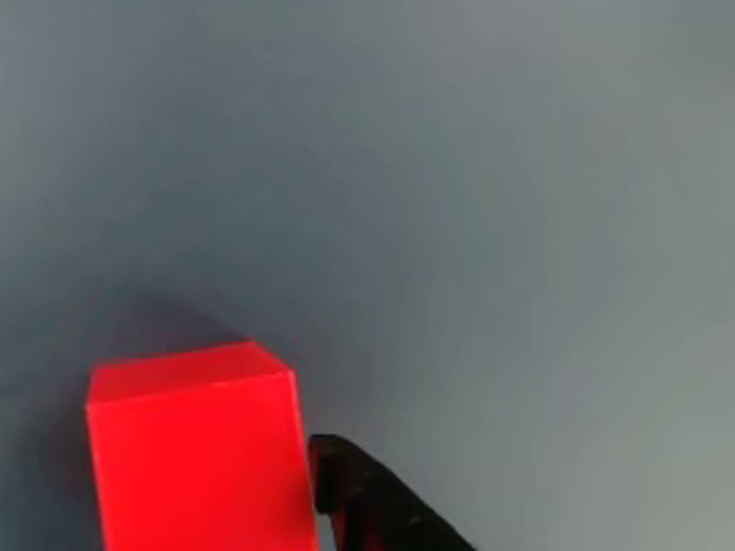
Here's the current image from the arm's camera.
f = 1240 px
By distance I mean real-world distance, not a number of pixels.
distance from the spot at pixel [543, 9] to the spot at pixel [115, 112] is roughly 0.058 m
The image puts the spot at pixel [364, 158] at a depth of 0.159 m.
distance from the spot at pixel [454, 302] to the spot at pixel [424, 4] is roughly 0.039 m
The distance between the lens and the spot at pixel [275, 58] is 0.156 m.
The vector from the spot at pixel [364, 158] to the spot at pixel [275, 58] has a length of 0.017 m.
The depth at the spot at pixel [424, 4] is 0.159 m.
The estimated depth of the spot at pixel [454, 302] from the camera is 0.163 m.
